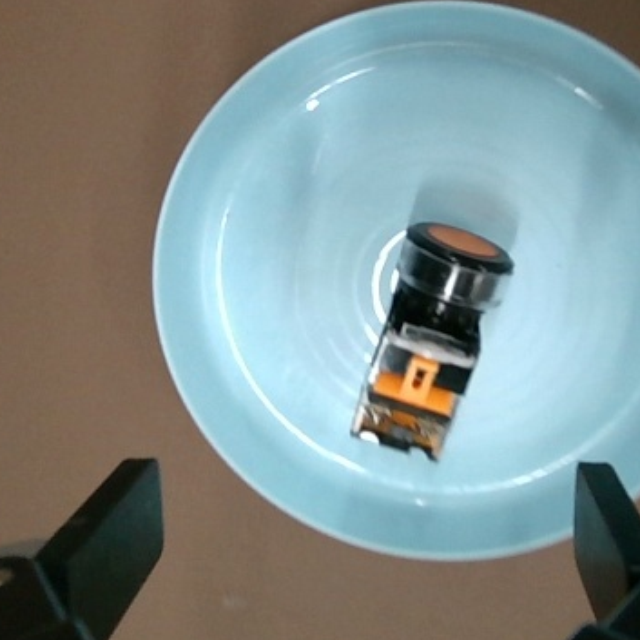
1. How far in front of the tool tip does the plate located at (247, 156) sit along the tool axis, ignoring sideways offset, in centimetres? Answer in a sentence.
Projected onto the approach axis, the distance from the fingertips to the plate located at (247, 156) comes to 6.8cm.
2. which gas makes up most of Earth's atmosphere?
Nitrogen
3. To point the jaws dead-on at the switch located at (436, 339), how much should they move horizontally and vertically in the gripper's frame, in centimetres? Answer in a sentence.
Pointing the fingers straight at the switch located at (436, 339) calls for a shift of 1.7cm to the right and 2.8cm up.
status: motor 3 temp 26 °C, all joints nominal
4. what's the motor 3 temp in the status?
Motor 3 is at 26 °C.
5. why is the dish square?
It isn't square, the dish is round.
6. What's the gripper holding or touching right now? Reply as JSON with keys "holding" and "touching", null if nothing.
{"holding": null, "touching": null}
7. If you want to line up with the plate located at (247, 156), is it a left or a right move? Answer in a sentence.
The lateral correction needed for the plate located at (247, 156) is to the left.
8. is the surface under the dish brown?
Yes, it's brown.
